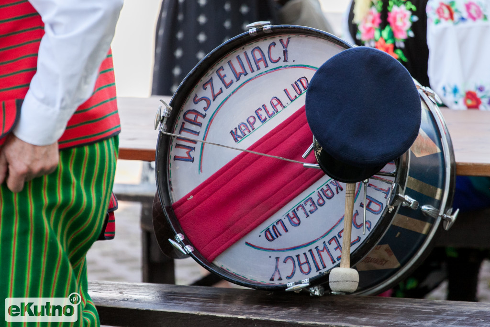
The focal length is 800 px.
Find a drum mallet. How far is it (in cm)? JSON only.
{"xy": [345, 271], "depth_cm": 165.2}
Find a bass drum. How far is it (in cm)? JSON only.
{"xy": [278, 192], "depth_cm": 184.3}
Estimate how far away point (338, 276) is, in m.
1.648
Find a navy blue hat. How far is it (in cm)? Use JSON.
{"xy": [361, 112], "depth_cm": 155.9}
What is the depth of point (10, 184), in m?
1.505
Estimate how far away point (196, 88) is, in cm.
191.1
